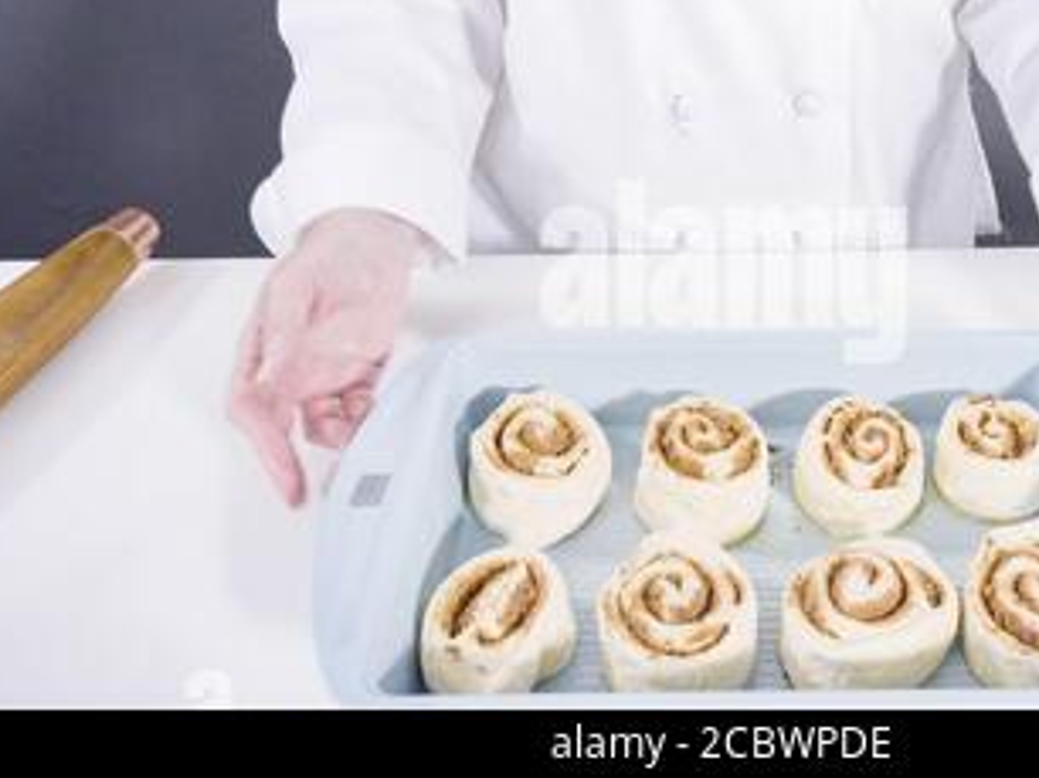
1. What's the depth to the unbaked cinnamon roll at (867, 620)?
90.9 centimeters
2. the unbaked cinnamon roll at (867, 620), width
7.4 centimeters
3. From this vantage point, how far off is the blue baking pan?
102.8 centimeters
